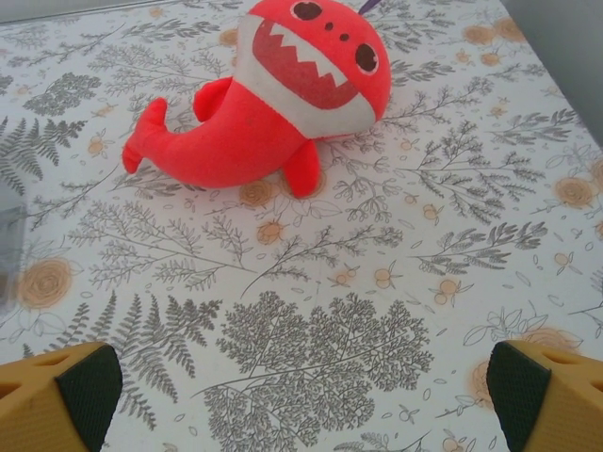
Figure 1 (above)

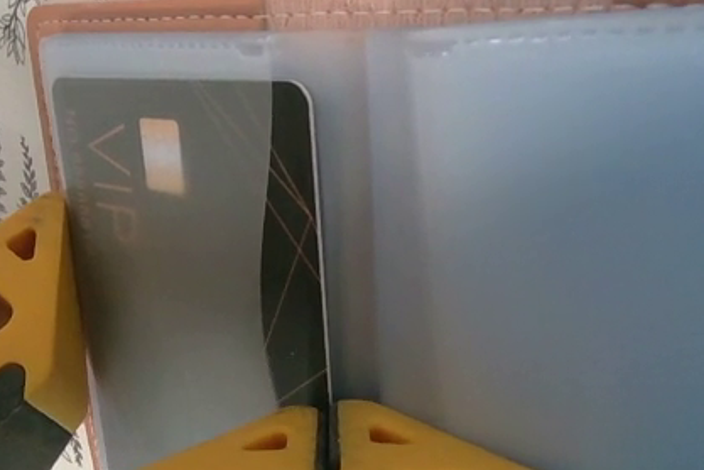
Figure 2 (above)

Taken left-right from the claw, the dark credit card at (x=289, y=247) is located 5 millimetres left.
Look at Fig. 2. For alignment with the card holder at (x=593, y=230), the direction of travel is right.
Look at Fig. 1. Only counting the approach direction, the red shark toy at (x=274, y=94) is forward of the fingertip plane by 206 millimetres.
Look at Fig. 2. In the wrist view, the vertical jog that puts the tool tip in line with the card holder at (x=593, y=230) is 38 millimetres up.
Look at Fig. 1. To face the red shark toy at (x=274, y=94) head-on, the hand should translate 20 millimetres left and 39 millimetres up.
